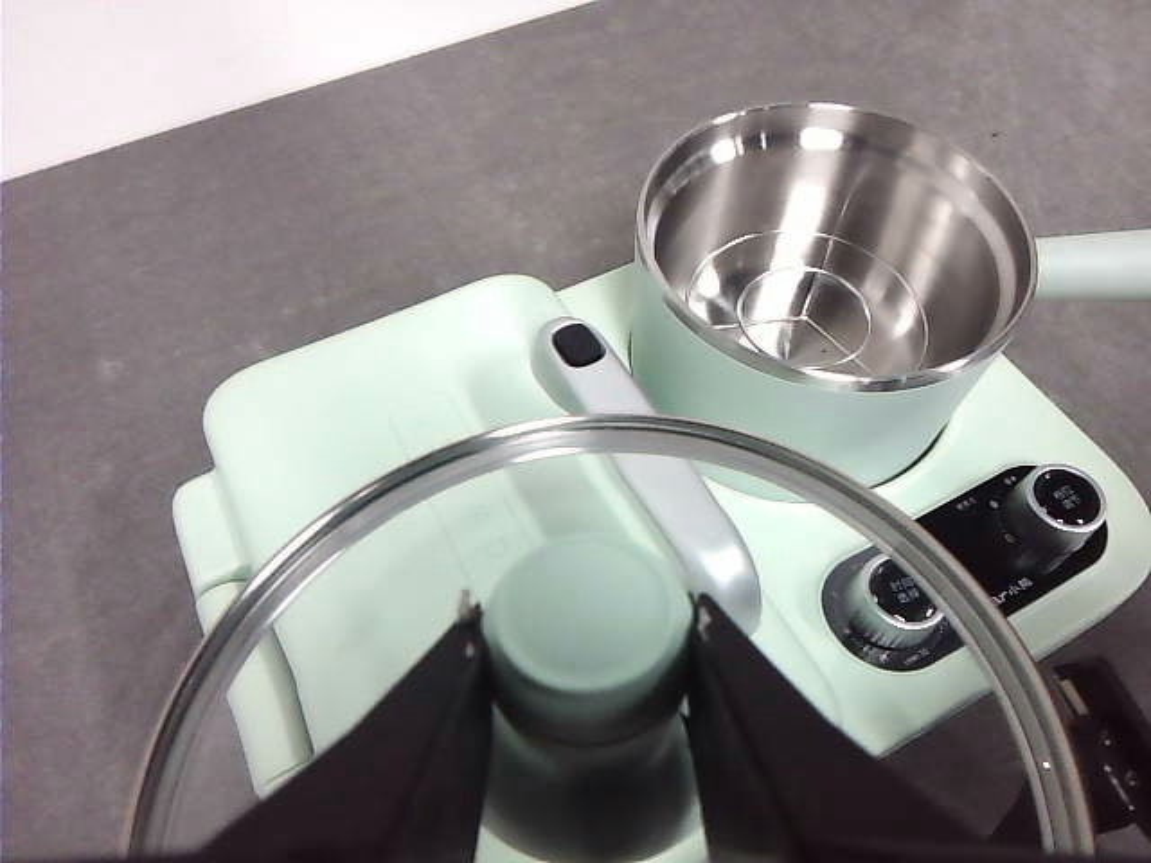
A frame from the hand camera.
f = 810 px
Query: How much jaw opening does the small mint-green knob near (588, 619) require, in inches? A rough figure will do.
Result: 1 in
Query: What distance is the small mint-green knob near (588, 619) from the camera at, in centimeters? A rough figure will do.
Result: 11 cm
